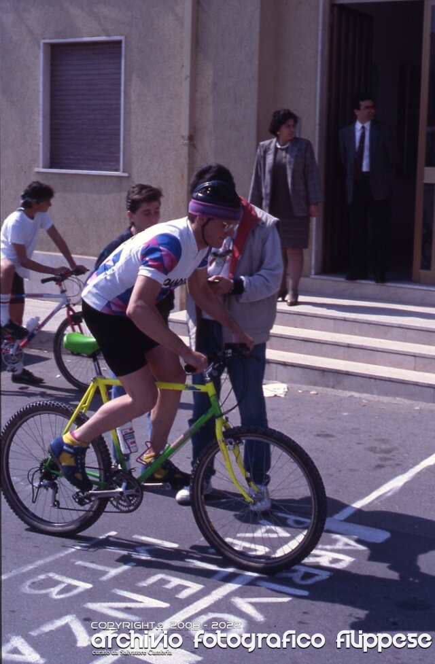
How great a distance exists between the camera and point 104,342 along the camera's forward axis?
4664mm

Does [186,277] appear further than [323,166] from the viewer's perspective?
No

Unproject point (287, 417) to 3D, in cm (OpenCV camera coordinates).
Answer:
(53, 65, 727)

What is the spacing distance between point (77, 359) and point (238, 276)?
136 inches

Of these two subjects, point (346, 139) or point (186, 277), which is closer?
point (186, 277)

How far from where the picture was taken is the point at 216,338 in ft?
17.2

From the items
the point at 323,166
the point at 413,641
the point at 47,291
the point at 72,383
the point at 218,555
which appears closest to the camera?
the point at 413,641

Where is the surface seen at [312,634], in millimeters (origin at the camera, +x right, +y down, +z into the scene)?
(396, 1255, 3951)

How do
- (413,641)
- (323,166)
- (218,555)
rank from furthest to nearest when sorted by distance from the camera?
(323,166)
(218,555)
(413,641)

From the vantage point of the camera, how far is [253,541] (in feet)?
15.3

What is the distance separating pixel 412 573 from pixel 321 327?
4640 millimetres

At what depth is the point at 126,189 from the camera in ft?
37.2

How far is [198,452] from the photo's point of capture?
17.6 feet

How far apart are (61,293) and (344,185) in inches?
148

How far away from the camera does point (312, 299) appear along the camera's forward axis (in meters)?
9.67

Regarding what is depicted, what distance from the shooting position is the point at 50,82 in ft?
39.6

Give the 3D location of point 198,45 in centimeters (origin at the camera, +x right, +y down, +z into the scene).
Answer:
(-21, -311, 1036)

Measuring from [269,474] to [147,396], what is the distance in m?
0.71

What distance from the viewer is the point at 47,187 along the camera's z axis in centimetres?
807

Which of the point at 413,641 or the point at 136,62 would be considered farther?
the point at 136,62

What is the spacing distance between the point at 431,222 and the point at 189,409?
3.66 m

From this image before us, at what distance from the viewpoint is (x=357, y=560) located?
185 inches

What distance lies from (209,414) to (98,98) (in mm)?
7803
